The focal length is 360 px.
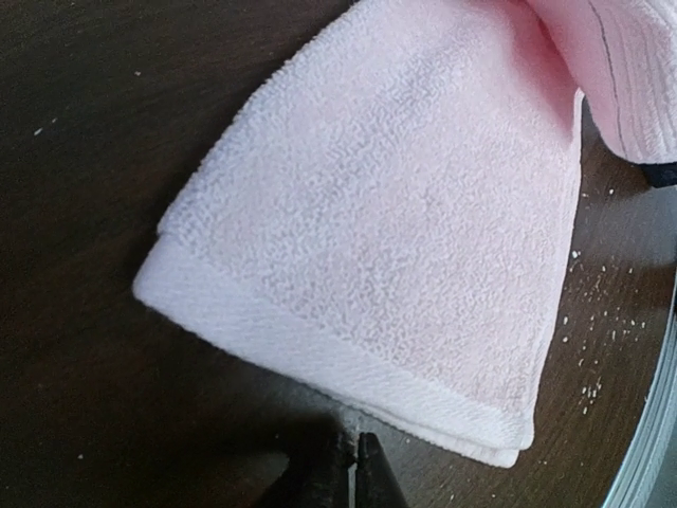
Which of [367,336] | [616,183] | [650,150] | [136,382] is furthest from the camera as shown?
[616,183]

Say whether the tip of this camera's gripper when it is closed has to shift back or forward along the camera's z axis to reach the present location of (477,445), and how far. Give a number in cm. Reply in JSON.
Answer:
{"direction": "forward", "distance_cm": 2.1}

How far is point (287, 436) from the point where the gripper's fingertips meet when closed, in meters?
0.019

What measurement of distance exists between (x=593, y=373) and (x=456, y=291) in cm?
13.8

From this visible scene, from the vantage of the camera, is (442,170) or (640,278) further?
(640,278)

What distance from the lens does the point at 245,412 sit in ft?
0.283

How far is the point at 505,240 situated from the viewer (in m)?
0.132

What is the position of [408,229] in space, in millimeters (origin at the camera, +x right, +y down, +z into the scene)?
(19, -11, 110)

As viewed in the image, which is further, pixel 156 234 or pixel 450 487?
pixel 450 487

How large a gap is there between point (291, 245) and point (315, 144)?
0.102 feet

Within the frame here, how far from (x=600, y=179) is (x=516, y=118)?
0.405 ft

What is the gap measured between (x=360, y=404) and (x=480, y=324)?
53mm

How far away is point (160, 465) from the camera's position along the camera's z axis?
7.3cm

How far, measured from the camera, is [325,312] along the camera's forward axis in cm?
9.3

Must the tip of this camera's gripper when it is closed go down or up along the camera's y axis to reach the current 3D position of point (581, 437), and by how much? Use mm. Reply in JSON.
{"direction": "down", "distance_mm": 48}

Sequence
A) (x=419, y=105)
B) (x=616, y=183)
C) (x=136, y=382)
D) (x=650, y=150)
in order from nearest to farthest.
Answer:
(x=136, y=382) < (x=419, y=105) < (x=650, y=150) < (x=616, y=183)

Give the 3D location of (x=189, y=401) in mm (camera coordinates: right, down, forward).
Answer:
(-40, 35, 80)

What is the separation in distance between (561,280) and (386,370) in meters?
0.111

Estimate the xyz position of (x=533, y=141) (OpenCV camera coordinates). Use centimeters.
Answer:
(9.4, -6.2, 15.6)

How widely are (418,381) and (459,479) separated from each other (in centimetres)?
5.3

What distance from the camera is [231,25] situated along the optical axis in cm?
9.9

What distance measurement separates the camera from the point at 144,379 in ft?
0.248

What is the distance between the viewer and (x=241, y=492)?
0.081m

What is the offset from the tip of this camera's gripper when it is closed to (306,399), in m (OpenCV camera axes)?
(-0.013, -0.015, 0.001)

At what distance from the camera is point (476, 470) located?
4.73 inches

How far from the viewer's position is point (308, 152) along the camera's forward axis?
0.098 meters

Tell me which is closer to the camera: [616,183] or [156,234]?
[156,234]
